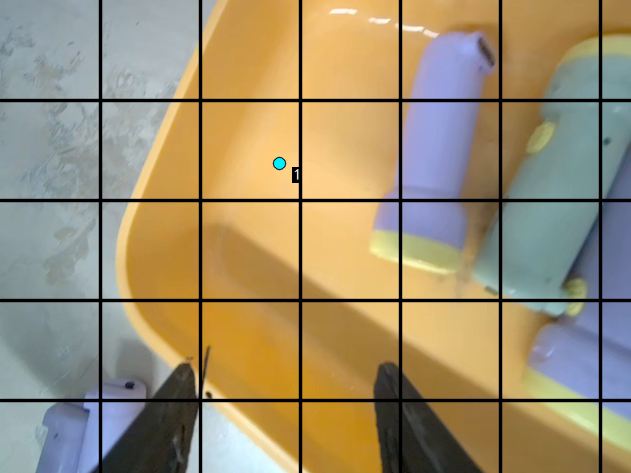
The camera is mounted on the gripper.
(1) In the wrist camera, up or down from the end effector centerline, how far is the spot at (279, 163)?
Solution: Looks like 0.1 inches up.
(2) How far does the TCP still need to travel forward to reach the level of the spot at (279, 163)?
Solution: Still 6.5 inches.
